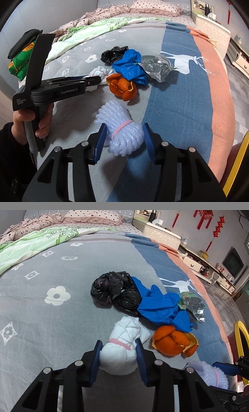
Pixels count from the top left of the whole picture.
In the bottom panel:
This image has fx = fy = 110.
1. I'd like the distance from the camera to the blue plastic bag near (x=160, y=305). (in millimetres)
The depth is 145 millimetres.
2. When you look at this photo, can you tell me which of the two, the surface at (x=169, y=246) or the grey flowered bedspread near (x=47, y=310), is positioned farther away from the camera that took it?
The more distant is the surface at (x=169, y=246).
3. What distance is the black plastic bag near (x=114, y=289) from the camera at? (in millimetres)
Estimated at 148 millimetres.
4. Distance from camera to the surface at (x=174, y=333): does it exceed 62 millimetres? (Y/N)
Y
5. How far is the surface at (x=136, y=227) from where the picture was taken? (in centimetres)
Maybe 110.2 centimetres.
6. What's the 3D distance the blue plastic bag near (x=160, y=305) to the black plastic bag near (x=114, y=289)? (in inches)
roughly 2.6 inches
